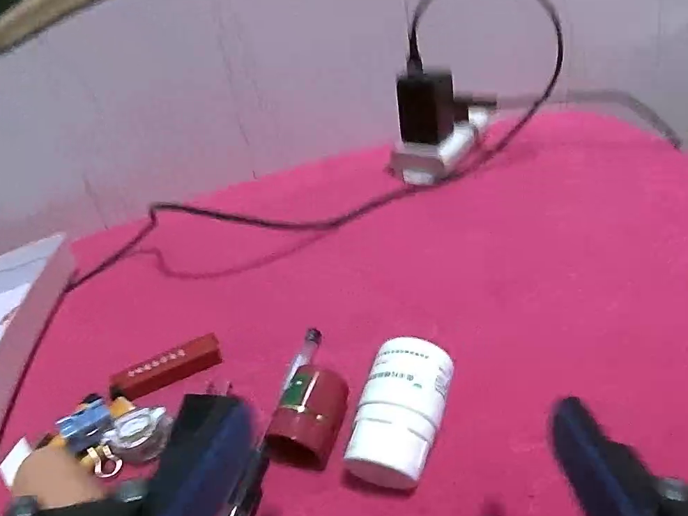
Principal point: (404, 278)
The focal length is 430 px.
> Determine the vector, in inches, from the camera's origin to the white pill bottle, with components along x right, y down, z forward.
(0.0, 2.0, 6.4)
> Output the position of the red cylinder relative to the camera: x, y, z in inches, axes x right, y down, z forward.
(-1.6, 2.2, 6.9)
